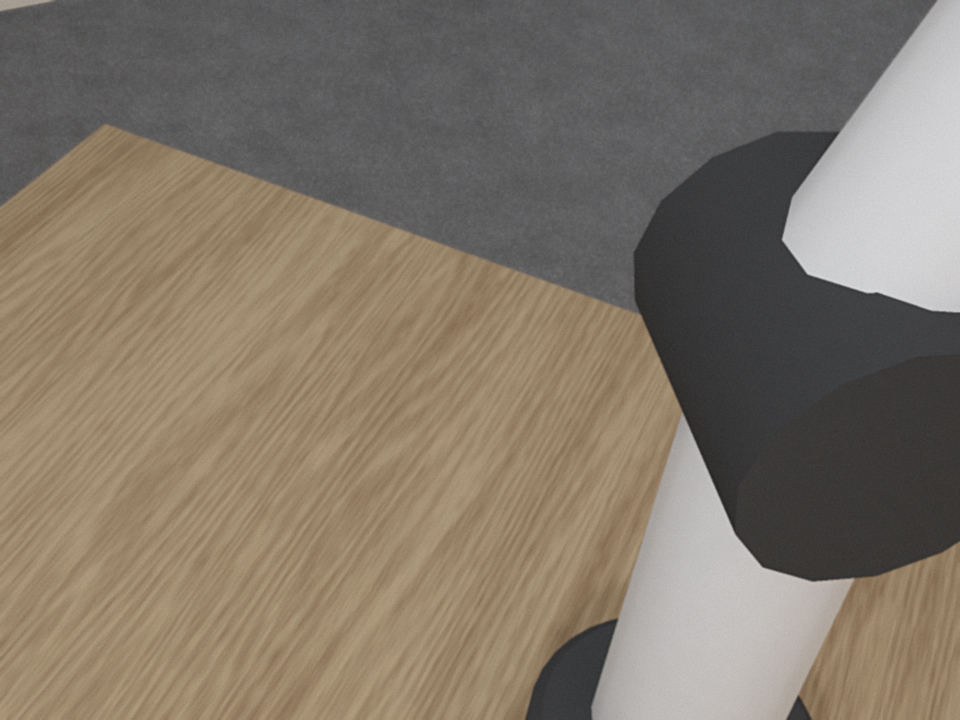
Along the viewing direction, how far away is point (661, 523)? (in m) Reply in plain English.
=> It's roughly 0.345 m from the lens.
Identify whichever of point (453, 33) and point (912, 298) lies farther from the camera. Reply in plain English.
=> Looks like point (453, 33).
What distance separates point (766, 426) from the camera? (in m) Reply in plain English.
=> I'd say 0.269 m.
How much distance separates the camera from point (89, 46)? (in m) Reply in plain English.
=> About 1.925 m from the camera.
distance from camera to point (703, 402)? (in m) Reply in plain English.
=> Somewhere near 0.292 m.
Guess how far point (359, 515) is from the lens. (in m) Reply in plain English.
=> Close to 0.511 m.
